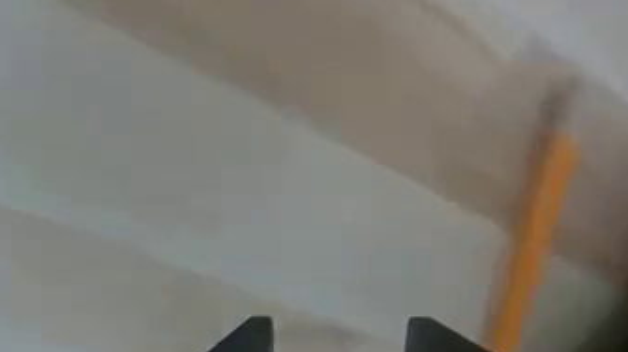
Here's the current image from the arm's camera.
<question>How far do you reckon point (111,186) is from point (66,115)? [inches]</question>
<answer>~0.7 inches</answer>
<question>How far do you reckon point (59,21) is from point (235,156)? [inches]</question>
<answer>~1.8 inches</answer>
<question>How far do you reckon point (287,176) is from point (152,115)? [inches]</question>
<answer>~1.3 inches</answer>
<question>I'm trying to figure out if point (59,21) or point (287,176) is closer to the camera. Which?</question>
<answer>point (59,21)</answer>
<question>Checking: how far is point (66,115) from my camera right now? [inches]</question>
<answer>~4.8 inches</answer>
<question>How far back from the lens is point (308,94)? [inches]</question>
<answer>~5.4 inches</answer>
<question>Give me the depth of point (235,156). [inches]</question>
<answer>~5.4 inches</answer>
